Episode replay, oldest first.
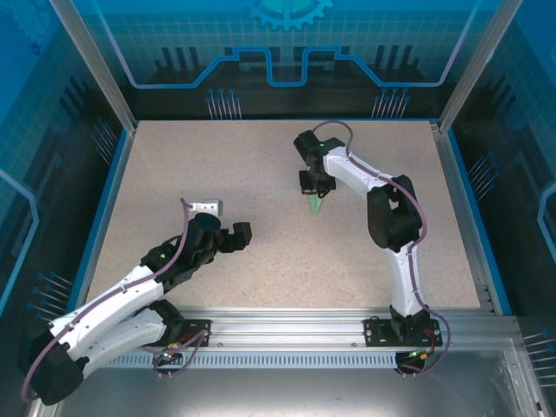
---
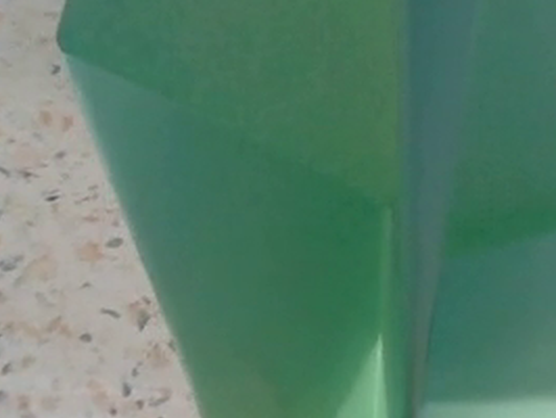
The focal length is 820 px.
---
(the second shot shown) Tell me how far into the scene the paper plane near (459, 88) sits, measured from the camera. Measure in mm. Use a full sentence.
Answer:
The camera sees the paper plane near (459, 88) at a depth of 93 mm.
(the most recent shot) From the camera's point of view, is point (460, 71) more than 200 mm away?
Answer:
no
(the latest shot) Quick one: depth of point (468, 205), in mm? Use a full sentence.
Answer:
As far as I can tell, point (468, 205) is 92 mm from the camera.
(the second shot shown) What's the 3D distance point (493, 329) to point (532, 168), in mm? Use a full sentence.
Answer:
A string stretched from point (493, 329) to point (532, 168) would measure 20 mm.
